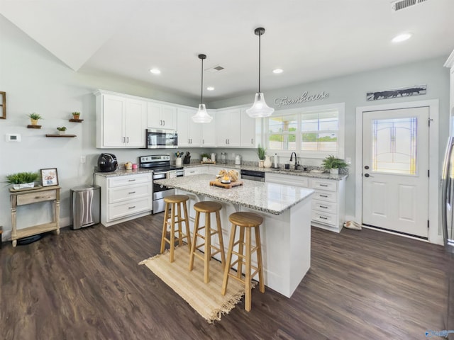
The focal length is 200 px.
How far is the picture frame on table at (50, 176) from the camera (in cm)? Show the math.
Opposite edges: (49, 168), (49, 186)
True size ≈ 29.6 cm
Size in pixels = 186 − 168 = 18 px
Distance = focal length × true size / size in pixels = 200 × 29.6 / 18 = 328.9 cm
